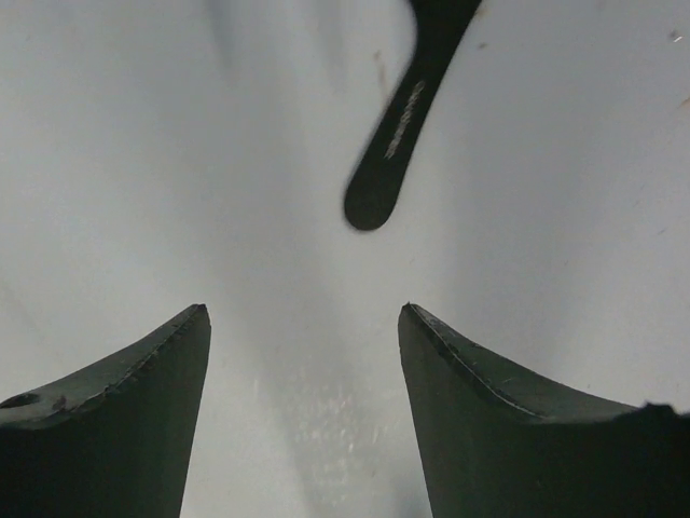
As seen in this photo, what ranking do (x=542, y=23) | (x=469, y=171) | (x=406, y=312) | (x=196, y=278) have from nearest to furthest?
(x=406, y=312)
(x=542, y=23)
(x=469, y=171)
(x=196, y=278)

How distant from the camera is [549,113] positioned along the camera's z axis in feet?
0.607

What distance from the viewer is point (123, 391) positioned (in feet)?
0.253

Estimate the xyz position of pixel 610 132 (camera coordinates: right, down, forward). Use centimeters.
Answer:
(10.2, -4.9, 18.8)

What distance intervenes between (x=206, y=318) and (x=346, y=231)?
0.084 meters

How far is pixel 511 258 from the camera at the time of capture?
8.36 inches

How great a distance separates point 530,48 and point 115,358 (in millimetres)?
172

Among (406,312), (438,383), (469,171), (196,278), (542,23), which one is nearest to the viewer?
(438,383)

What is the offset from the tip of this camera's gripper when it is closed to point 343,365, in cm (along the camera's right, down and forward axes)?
(1.2, 3.7, 8.9)

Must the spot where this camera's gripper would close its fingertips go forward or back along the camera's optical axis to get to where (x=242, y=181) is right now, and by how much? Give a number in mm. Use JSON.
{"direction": "forward", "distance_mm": 46}

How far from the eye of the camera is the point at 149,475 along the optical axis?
0.089m

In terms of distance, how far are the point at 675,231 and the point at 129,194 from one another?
0.772 feet

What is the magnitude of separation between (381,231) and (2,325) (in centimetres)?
20.1

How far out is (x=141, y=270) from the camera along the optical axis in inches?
8.38

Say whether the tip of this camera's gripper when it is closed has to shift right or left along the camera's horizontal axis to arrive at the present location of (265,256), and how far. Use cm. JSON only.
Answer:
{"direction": "left", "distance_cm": 2.3}

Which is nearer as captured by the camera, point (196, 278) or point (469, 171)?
point (469, 171)

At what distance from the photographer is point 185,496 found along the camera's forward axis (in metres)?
0.284

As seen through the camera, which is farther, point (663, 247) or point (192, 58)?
point (663, 247)

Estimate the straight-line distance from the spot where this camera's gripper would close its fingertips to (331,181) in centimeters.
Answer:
6.9

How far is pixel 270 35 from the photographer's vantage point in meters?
0.170

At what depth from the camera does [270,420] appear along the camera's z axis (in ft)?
0.838

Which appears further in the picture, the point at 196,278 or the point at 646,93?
the point at 196,278

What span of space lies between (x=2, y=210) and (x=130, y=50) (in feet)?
0.324

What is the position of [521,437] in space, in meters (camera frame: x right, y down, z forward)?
(0.025, 0.026, 0.069)

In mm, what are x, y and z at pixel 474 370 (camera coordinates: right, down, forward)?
(25, 22, 93)

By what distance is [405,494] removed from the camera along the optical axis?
0.282m
